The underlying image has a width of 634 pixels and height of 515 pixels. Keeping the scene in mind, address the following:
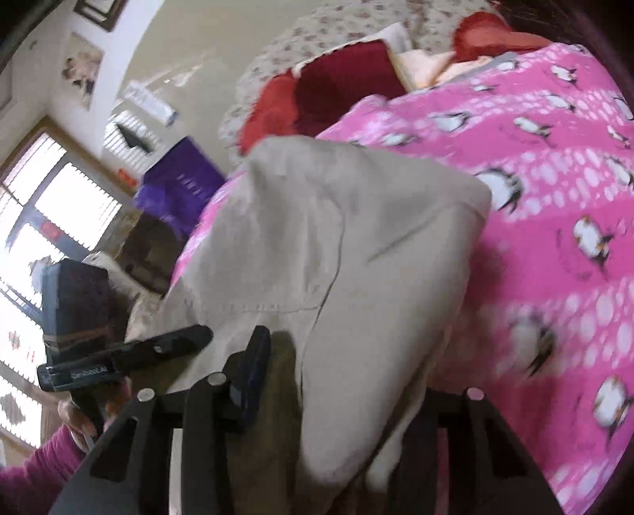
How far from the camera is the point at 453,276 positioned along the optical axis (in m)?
0.079

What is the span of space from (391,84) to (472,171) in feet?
1.468

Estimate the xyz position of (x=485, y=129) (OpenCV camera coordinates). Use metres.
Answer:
(0.200, -0.157, 0.181)

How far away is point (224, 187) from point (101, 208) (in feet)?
8.237

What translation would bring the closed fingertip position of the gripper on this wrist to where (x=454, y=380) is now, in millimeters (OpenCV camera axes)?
(106, 43, 8)

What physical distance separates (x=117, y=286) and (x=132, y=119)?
135.4cm

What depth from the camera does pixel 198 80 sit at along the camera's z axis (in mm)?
984

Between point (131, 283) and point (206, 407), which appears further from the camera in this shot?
point (131, 283)

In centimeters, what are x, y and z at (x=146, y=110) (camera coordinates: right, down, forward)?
(-118.2, -118.5, 121.1)

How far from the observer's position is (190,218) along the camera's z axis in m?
0.752

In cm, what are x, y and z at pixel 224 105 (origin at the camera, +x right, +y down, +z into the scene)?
(-48.3, -96.8, 112.8)

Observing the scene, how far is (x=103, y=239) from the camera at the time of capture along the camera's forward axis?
186.9 centimetres

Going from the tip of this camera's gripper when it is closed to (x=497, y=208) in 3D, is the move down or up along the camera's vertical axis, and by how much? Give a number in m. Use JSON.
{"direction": "up", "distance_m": 0.089}

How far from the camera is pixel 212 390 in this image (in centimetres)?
7.2

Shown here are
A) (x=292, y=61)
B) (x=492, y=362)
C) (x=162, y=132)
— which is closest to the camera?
(x=492, y=362)

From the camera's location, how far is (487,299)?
145 millimetres

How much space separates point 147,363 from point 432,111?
43.3 cm

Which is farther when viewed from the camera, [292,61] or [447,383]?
[292,61]

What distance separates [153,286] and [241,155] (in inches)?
52.77

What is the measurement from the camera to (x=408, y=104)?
300 millimetres

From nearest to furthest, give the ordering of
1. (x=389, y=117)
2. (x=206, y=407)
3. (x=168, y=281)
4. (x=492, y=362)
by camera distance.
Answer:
(x=206, y=407) → (x=492, y=362) → (x=389, y=117) → (x=168, y=281)

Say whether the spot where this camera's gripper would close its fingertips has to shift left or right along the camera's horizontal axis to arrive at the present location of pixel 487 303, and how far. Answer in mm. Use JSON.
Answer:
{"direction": "right", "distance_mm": 135}

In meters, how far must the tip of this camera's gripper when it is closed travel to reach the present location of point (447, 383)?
0.111

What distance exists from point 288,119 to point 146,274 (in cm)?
164.9

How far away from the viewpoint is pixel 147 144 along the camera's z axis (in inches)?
60.15

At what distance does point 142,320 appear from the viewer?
1333 mm

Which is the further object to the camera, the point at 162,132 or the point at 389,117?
the point at 162,132
